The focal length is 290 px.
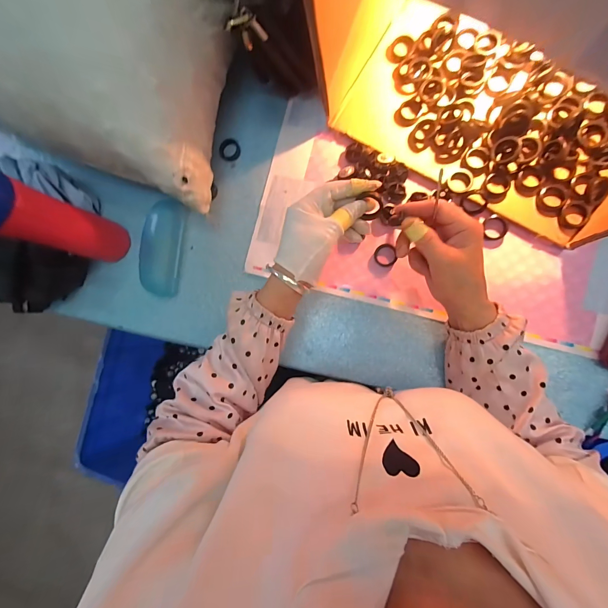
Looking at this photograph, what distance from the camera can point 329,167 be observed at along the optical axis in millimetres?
453

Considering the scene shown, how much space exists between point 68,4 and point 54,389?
1.636 m

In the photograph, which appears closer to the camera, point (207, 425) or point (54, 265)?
point (207, 425)

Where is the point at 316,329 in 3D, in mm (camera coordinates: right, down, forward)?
(18, 38, 439)

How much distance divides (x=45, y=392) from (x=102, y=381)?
779 millimetres

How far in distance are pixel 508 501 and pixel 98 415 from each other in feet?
3.647

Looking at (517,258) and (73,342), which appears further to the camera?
(73,342)

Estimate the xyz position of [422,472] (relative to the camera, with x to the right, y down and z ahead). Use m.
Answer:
(0.087, 0.124, 0.216)

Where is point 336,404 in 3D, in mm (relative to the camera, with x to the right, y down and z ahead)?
(32, 100, 292)

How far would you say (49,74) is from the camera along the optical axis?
1.058 feet

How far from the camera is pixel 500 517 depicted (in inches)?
7.15

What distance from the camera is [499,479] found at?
21.1 centimetres

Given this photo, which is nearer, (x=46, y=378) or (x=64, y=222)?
(x=64, y=222)

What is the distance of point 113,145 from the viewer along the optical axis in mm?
364

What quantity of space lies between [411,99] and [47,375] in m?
1.798

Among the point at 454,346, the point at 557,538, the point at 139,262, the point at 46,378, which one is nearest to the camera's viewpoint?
the point at 557,538

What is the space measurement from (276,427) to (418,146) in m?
0.418

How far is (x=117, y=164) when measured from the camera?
0.392 meters

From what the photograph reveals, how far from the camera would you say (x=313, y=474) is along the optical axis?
206mm

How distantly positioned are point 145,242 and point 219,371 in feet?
0.887

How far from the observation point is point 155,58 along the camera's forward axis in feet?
1.104

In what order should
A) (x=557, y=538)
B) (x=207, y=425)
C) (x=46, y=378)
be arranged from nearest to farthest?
(x=557, y=538)
(x=207, y=425)
(x=46, y=378)

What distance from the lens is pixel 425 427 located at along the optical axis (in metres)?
0.258
